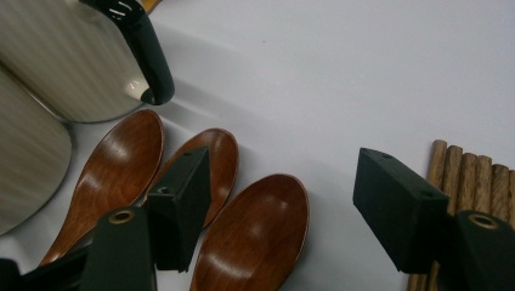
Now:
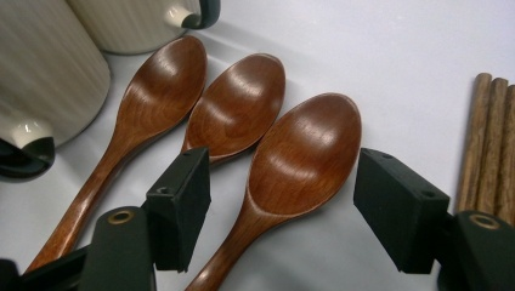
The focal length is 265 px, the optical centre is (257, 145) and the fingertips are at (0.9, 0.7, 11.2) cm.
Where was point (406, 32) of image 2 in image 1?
[367, 92]
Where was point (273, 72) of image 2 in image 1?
[227, 147]
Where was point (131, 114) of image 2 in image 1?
[88, 193]
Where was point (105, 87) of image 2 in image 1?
[67, 159]
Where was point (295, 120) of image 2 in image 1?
[246, 202]
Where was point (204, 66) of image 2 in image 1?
[161, 140]
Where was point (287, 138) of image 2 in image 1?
[238, 220]
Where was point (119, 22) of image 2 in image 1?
[78, 99]
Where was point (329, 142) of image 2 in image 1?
[279, 226]
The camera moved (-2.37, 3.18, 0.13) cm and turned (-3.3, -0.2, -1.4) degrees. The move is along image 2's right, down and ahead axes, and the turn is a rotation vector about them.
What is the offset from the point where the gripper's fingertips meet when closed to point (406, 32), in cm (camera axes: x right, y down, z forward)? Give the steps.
Same point in image 1: (367, 92)
Lens distortion: small
Without the rotation = (367, 92) rotated by (3.3, 0.2, 1.4) degrees = (371, 79)
Shift in y = 79 - 32 = 47 px
Pixels from centre = 79 - 145 = -66 px
Depth = (focal length × move down - pixels from centre × move ahead) / shift = (265 × 3.18 - (-66) × 0.13) / 47 = (842.7 - (-8.58)) / 47 = 851.28 / 47 = 18.1 cm
Right of the camera ≈ 10.3 cm
Down from the camera ≈ -7.9 cm
From the fingertips = (right, down, depth) - fingertips = (10.3, -7.9, 18.1) - (0.9, 0.7, 11.2) = (9.4, -8.6, 6.9) cm
Would the fingertips close on that exact spot? no
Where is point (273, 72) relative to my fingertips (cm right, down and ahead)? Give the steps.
Same point in image 1: (227, 147)
Lens distortion: small
Without the rotation = (227, 147) rotated by (3.3, 0.2, 1.4) degrees = (228, 131)
Shift in y = 131 - 72 = 59 px
Pixels from centre = 131 - 145 = -14 px
Depth = (focal length × move down - pixels from centre × move ahead) / shift = (265 × 3.18 - (-14) × 0.13) / 59 = (842.7 - (-1.82)) / 59 = 844.52 / 59 = 14.3 cm
Right of the camera = (x - centre x) × depth / focal length = (273 - 257) × 14.3 / 265 = 0.9 cm
Down from the camera = (y - centre y) × depth / focal length = (72 - 145) × 14.3 / 265 = -3.9 cm
From the fingertips = (right, down, depth) - fingertips = (0.9, -3.9, 14.3) - (0.9, 0.7, 11.2) = (0.0, -4.6, 3.1) cm
Would the fingertips close on that exact spot? no
